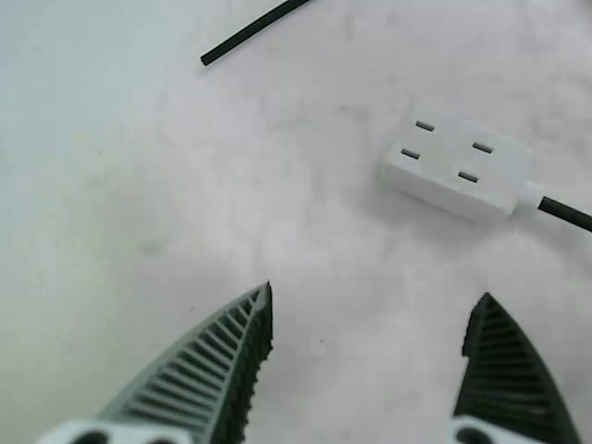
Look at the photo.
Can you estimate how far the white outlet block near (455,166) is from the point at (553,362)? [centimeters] The distance is about 7.5 centimetres.
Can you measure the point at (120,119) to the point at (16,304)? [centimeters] Straight line: 10.3 centimetres.
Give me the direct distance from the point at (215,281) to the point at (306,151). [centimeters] Roughly 6.9 centimetres in a straight line.
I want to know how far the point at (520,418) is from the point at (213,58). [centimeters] I'd say 19.2 centimetres.
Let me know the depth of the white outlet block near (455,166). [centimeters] Maybe 15.7 centimetres.
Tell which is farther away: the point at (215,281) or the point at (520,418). I'd go with the point at (215,281).
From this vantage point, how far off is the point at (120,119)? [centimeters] About 21.4 centimetres from the camera.
